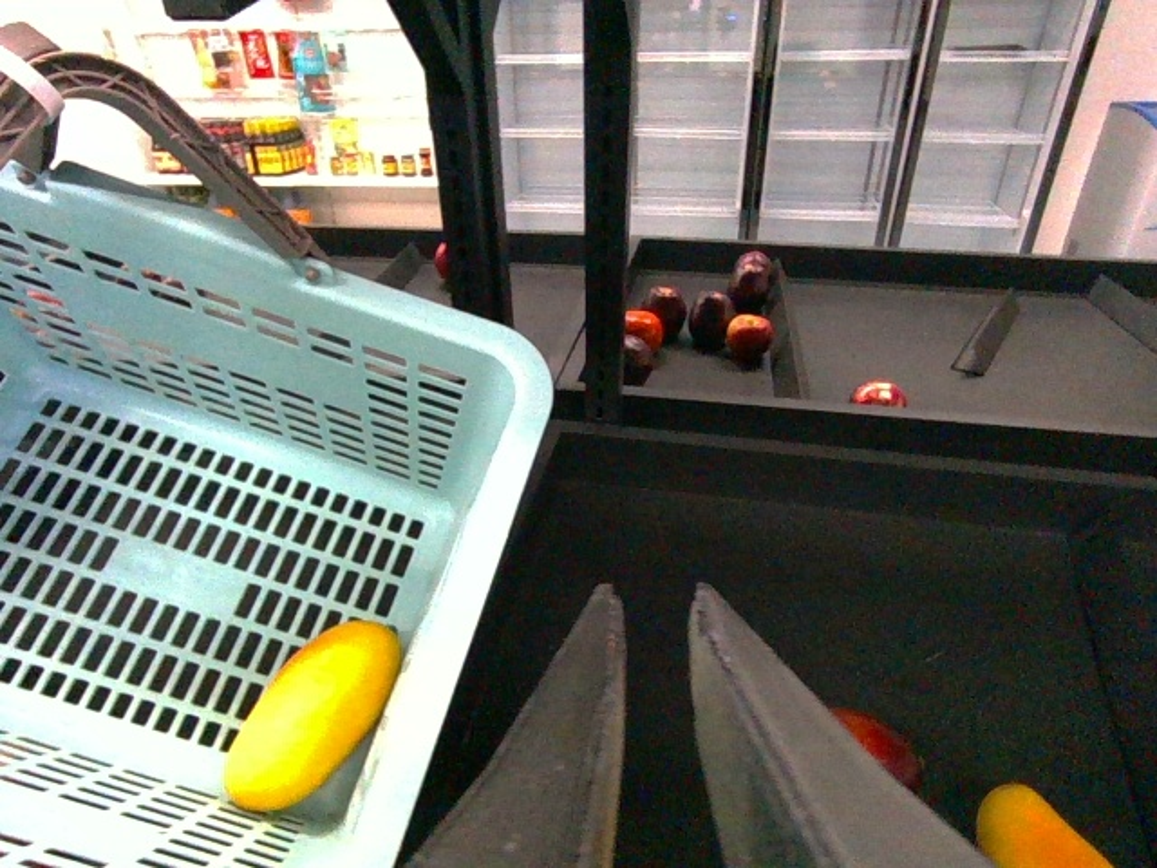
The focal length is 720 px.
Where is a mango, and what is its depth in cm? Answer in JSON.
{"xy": [313, 715], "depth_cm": 37.8}
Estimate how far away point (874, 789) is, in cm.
6.3
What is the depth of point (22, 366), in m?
0.461
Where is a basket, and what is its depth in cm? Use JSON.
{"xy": [452, 389], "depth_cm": 37.0}
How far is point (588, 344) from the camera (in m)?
0.833
